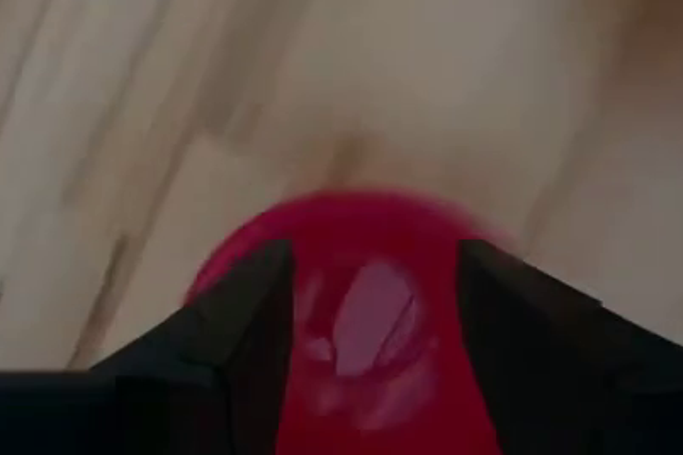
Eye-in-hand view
The approach depth from the fingertips to the pink bowl seen at 367,291 is about 7 centimeters.
